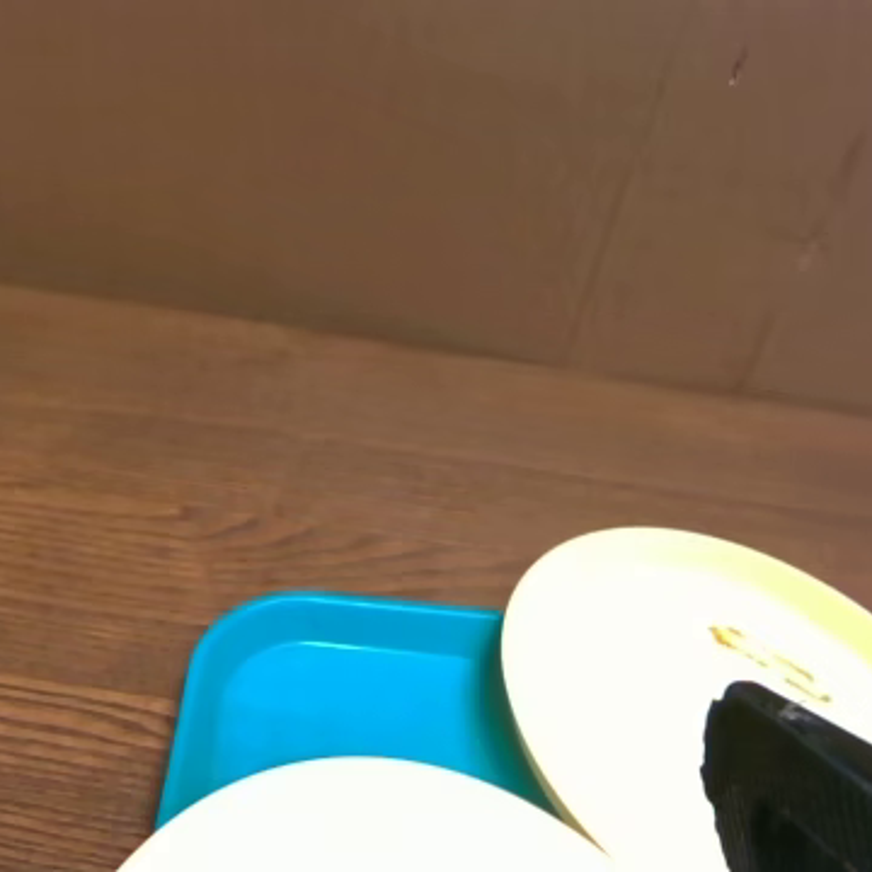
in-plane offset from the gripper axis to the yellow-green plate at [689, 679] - Right 5.8 inches / down 6.1 inches.
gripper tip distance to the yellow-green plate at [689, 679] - 10.8 inches.
